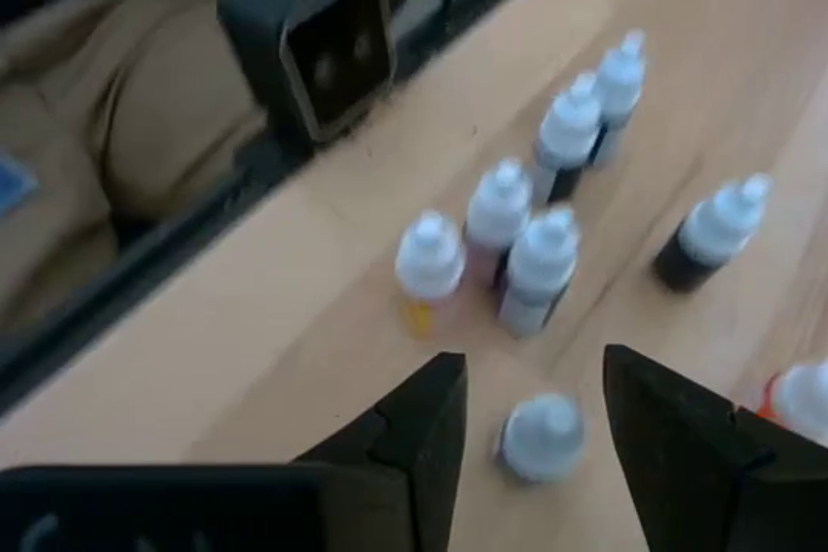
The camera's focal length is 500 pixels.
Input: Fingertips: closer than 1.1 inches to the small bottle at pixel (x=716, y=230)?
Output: no
